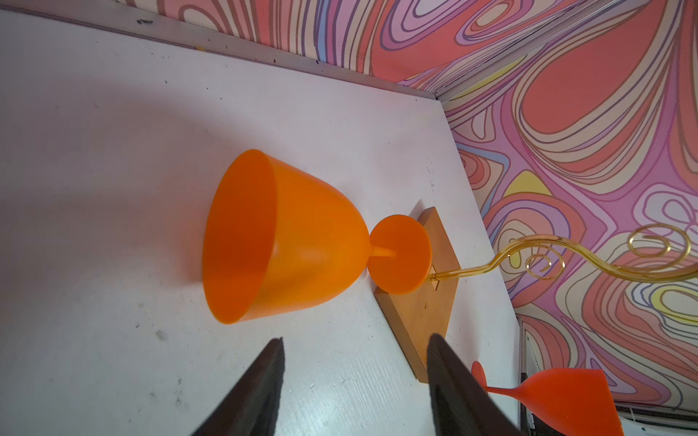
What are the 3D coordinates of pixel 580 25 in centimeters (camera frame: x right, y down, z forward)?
(55.3, -42.5, 58.3)

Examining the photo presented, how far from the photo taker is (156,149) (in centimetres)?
15.1

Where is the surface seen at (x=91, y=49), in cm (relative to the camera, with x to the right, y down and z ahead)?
(-14.8, -8.9, 14.0)

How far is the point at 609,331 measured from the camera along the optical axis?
0.693 meters

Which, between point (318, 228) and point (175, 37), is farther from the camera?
point (175, 37)

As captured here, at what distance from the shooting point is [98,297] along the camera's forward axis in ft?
0.383

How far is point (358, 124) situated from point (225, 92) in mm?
184

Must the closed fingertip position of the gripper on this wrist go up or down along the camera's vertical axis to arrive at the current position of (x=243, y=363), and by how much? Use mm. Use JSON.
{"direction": "down", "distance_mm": 39}

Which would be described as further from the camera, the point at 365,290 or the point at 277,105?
the point at 365,290

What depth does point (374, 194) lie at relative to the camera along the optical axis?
328 mm

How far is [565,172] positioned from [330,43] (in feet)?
2.324

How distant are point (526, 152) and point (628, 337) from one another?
1.810ft

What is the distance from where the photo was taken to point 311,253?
11.8cm

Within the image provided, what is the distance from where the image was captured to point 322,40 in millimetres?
306

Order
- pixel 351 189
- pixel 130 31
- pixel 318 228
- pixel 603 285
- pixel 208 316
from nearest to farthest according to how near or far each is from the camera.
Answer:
pixel 318 228, pixel 208 316, pixel 130 31, pixel 351 189, pixel 603 285

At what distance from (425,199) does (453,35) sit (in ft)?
0.970

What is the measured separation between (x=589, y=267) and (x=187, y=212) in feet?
3.110

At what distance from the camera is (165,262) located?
139 mm

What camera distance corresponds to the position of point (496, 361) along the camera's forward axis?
0.523 m

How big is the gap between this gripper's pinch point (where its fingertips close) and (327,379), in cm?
13.0

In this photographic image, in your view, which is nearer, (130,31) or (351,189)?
(130,31)

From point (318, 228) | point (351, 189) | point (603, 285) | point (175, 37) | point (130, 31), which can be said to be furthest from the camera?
point (603, 285)

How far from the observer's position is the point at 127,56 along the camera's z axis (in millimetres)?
152

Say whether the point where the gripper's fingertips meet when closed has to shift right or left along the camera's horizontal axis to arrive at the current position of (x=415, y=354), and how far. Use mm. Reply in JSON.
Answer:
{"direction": "right", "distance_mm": 73}

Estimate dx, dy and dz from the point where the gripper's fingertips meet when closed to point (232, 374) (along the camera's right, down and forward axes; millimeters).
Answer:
(-72, 42, 55)

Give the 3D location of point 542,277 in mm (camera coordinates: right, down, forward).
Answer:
(595, 184, 754)

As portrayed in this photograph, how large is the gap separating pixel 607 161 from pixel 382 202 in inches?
26.48
